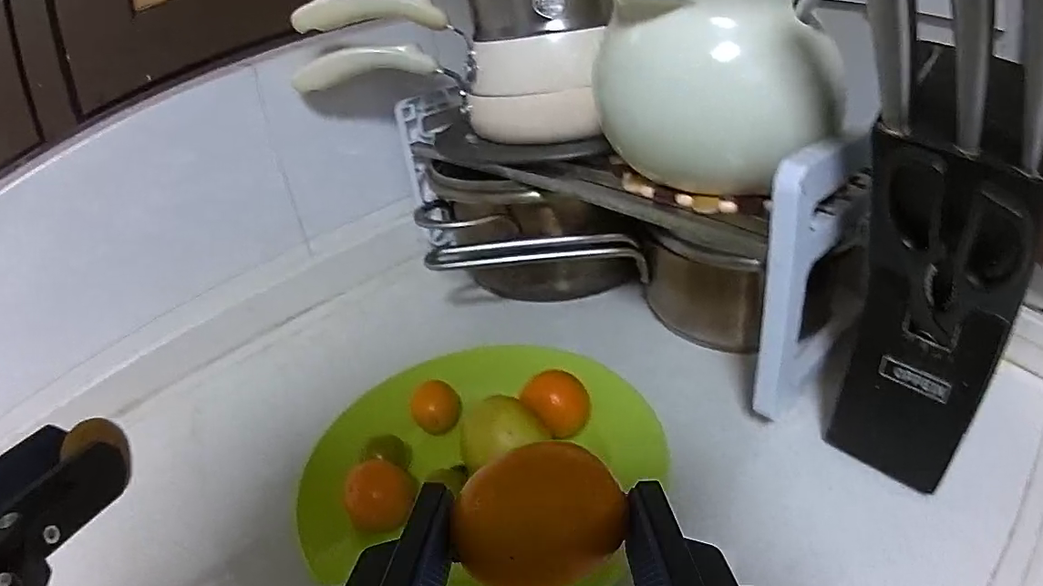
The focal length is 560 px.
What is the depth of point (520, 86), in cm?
39.1
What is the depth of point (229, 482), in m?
0.354
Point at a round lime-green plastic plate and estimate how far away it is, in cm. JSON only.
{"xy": [624, 436], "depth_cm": 32.8}
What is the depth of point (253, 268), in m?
0.494
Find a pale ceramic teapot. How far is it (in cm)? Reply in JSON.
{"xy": [716, 74], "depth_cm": 24.8}
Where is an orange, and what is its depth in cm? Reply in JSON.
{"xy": [539, 518], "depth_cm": 10.3}
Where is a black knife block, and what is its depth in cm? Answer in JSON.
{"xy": [913, 391], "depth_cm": 25.3}
